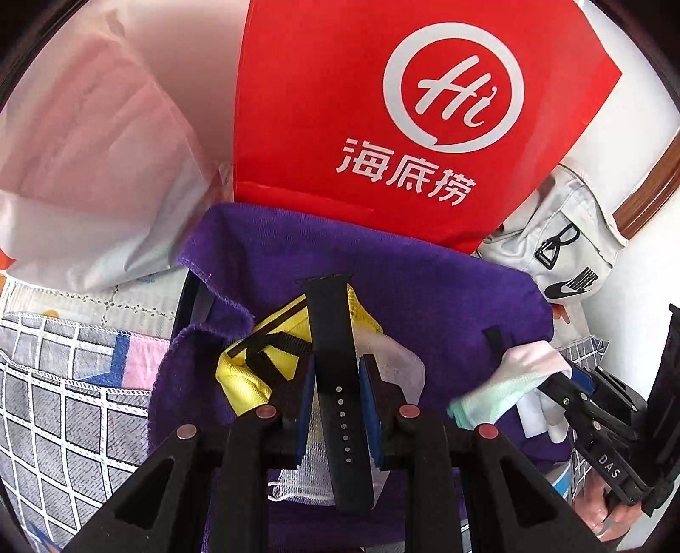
(1) Estimate depth: the surface at (205,225). No need to be exact. Use a full sentence.
Solution: Along the camera's viewing axis, the surface at (205,225) is 15 cm out.
(2) closest to cam between the surface at (354,379) and the surface at (149,338)? Use a full sentence.
Solution: Checking the surface at (354,379) against the surface at (149,338), the one with less depth is the surface at (354,379).
(3) What's the depth to the surface at (483,272)? No need to be exact. Tell me briefly.
Solution: The camera depth at the surface at (483,272) is 22 cm.
(4) closest to cam between the surface at (398,498) and the surface at (479,349)? Use a full sentence.
Solution: Of the surface at (398,498) and the surface at (479,349), the camera is closer to the surface at (398,498).
(5) What's the spatial distance between the surface at (398,498) and the surface at (354,379)? No need to be exact. Use a full sentence.
Solution: A straight line from the surface at (398,498) to the surface at (354,379) would be 10 cm long.
(6) In this picture, how far from the camera is the surface at (157,337)? No need to be exact. Use a full sentence.
Solution: From the lens, the surface at (157,337) is about 14 cm away.
(7) How long would a straight line from the surface at (149,338) to the surface at (479,349) be? No need to be exact. Use a full sentence.
Solution: The 3D distance between the surface at (149,338) and the surface at (479,349) comes to 27 cm.
(8) how far away is the surface at (205,225) from the surface at (483,272)
No need to be exact. Use a full sentence.
Solution: The 3D distance between the surface at (483,272) and the surface at (205,225) comes to 24 cm.
